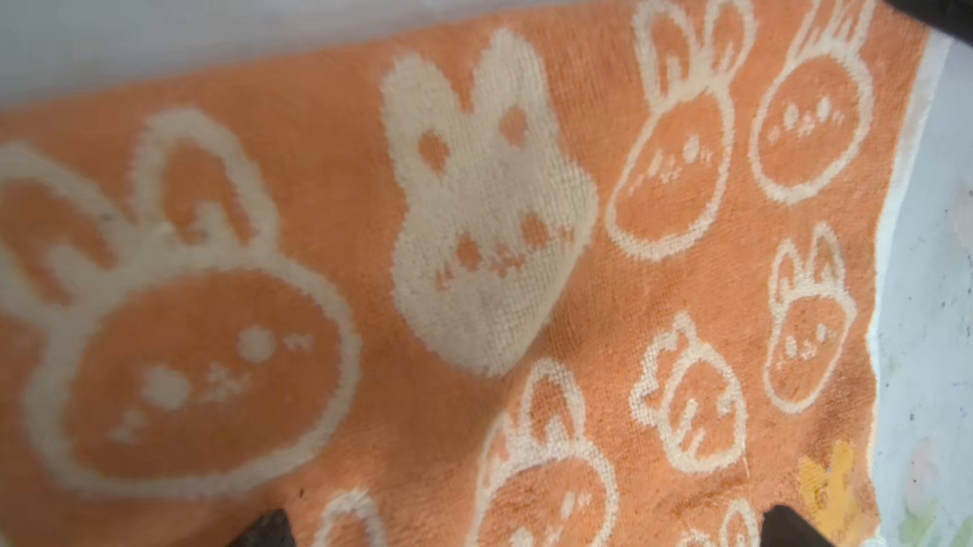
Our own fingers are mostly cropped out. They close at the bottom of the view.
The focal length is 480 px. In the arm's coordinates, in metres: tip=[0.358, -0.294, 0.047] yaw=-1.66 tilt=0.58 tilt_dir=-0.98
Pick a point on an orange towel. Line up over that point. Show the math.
Orange towel: pixel (456, 290)
Going straight down, the gripper lands at: (475, 474)
Error right in the picture ≈ -0.004 m
Error up in the picture ≈ 0.044 m
Picture right, in the arm's axes = (cos(yaw), sin(yaw)) = (cos(-1.66), sin(-1.66)) = (-0.089, -0.996)
Picture up, in the arm's axes = (-sin(yaw), cos(yaw)) = (0.996, -0.089)
Move = error right × picture right + error up × picture up = -0.004 × (-0.089, -0.996) + 0.044 × (0.996, -0.089) = (0.044, 0.000) m
New position = tip + move = (0.358, -0.294) + (0.044, 0.000) = (0.402, -0.294) m
Length of the move = √(0.044² + 0.000²) = 0.044 m
Lined up to begin with (within 0.02 m)? 0.044 ≥ 0.02, so no
